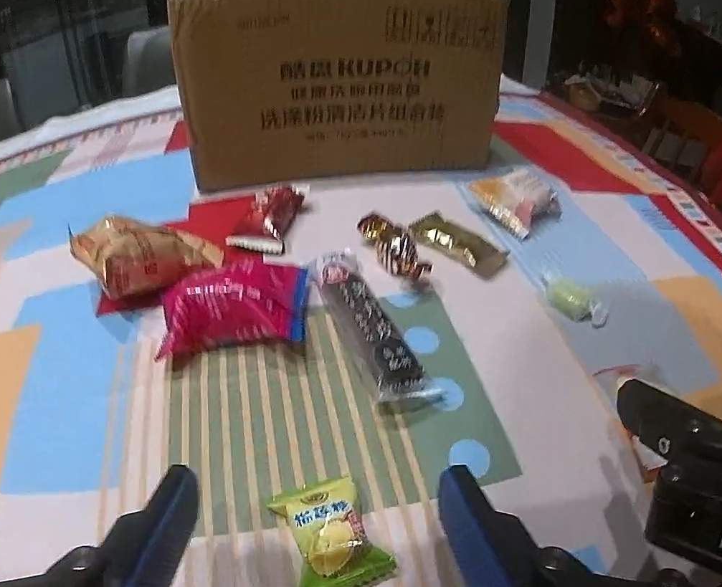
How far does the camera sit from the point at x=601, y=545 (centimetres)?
12.6cm or so.

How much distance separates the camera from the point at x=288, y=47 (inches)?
Maybe 9.9in.

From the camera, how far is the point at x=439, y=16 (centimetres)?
Maybe 25.5cm.

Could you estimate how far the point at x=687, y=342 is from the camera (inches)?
I'd say 8.3in.

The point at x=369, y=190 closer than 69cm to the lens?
Yes.

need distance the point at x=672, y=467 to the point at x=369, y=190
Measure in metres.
Looks like 0.265m.

